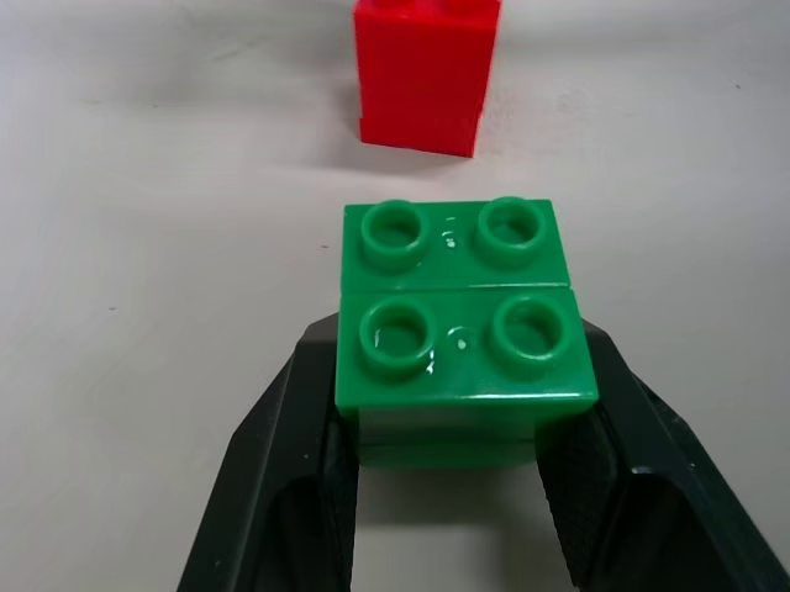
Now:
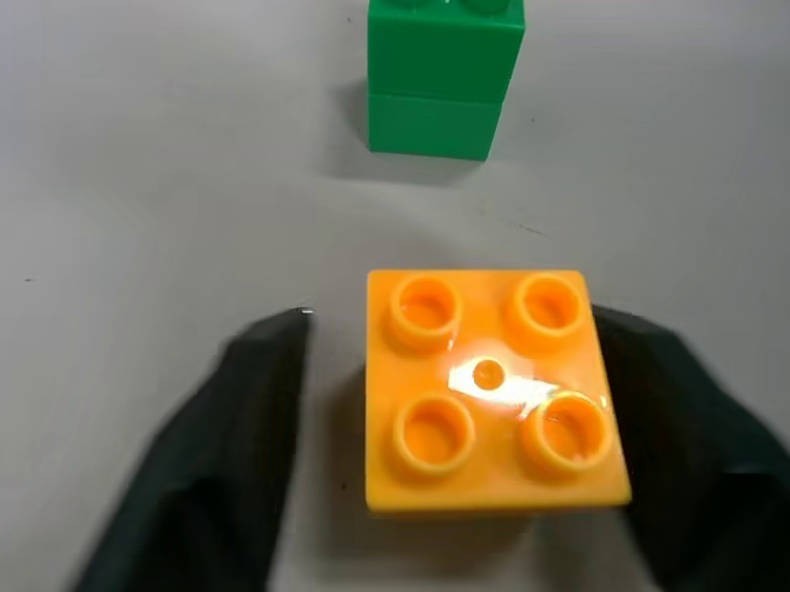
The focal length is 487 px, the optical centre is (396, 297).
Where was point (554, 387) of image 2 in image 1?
moved
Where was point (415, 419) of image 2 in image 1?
moved
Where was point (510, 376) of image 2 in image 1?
moved
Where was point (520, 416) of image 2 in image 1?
moved
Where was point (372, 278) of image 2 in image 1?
moved
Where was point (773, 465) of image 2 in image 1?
on the gripper
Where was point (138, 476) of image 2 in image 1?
on the gripper
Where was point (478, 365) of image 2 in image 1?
moved
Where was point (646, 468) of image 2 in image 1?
on the gripper
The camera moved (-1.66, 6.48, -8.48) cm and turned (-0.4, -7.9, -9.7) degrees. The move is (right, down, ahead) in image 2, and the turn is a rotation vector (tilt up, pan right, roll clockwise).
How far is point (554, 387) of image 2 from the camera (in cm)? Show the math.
In image 1: it moved, so can't triangulate
Estimated depth ≈ 7.3 cm
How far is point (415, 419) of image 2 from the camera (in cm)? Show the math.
In image 1: it moved, so can't triangulate
Estimated depth ≈ 7.2 cm
